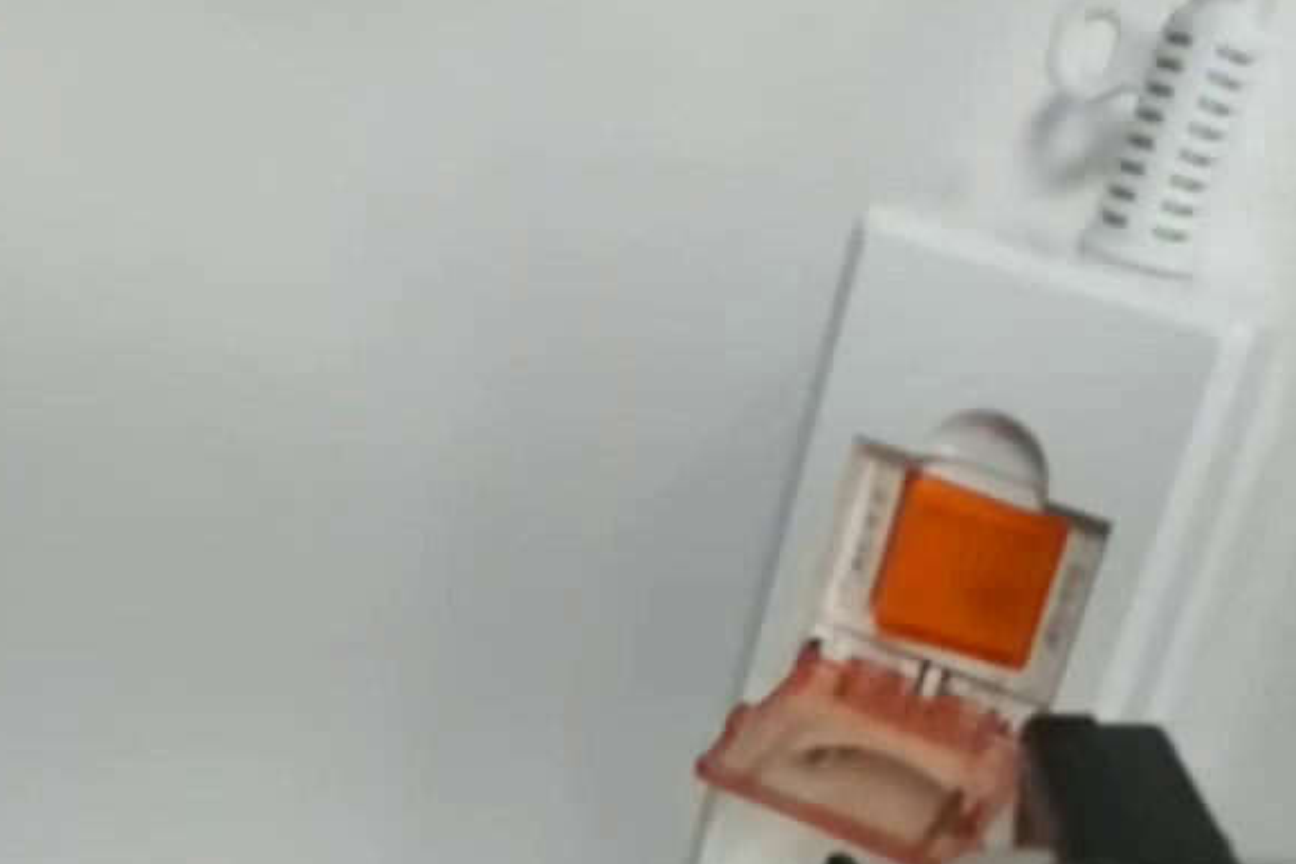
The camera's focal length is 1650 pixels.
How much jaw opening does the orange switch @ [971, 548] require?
~2.0 cm
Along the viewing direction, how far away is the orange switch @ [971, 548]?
~20.0 cm
